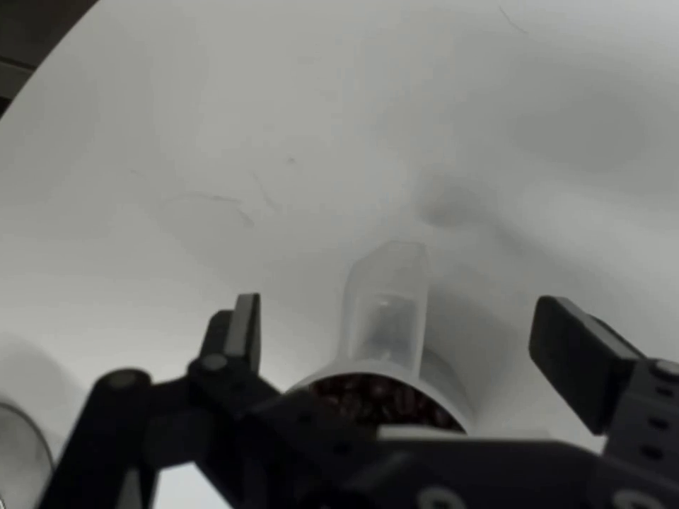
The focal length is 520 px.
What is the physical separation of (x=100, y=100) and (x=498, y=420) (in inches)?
10.81

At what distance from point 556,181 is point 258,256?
148 mm

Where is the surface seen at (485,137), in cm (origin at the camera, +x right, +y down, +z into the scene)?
(6.7, -5.4, 24.6)

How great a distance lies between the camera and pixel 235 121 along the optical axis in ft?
0.893

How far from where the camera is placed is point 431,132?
25.1cm

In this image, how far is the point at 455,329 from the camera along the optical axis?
256 mm

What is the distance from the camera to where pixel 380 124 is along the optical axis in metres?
0.256

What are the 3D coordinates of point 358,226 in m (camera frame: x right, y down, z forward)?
(0.009, -0.014, 0.262)

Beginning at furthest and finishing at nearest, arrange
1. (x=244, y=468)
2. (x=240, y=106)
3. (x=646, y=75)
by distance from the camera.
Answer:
(x=240, y=106)
(x=646, y=75)
(x=244, y=468)

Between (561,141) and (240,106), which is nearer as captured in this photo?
(561,141)

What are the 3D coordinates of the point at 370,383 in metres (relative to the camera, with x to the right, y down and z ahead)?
(0.012, 0.051, 0.208)

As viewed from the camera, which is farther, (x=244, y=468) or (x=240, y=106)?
(x=240, y=106)

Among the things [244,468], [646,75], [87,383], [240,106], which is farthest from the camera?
[87,383]

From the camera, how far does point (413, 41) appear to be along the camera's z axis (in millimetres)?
249

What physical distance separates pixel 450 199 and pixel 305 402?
0.175 m

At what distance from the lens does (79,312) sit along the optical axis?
0.304 metres

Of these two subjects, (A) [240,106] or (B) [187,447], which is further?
(A) [240,106]

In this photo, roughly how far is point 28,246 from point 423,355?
9.68 inches

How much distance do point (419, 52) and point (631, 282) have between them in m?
0.140

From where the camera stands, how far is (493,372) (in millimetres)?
254

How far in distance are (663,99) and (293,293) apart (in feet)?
0.611

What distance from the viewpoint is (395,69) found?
0.252 metres

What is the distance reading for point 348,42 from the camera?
0.839 feet
